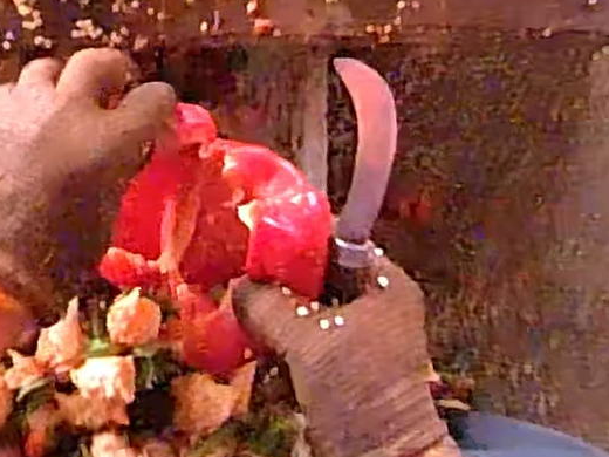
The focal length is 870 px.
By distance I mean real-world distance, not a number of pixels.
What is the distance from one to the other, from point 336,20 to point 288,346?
0.258 meters

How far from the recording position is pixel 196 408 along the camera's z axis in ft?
1.991

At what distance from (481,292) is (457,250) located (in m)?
0.055

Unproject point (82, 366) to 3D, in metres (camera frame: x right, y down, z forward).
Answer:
(-0.151, 0.094, 0.579)

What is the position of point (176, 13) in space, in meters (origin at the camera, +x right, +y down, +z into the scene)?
(-0.083, -0.139, 0.552)

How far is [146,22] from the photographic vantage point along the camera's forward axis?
54.6cm

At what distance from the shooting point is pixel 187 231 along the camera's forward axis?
468mm

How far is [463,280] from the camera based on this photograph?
1008 mm

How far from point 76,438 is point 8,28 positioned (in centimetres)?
28.0

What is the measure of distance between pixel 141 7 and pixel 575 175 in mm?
706

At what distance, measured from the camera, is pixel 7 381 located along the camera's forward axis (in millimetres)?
567

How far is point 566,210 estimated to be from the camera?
1099mm

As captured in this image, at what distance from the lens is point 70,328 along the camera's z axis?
58.7cm

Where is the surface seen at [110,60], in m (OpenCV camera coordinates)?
(-0.099, -0.086, 0.431)

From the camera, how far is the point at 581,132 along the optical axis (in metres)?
1.094

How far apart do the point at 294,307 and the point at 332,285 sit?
0.023m

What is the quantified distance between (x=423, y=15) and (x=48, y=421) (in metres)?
0.375

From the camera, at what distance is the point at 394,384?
408mm
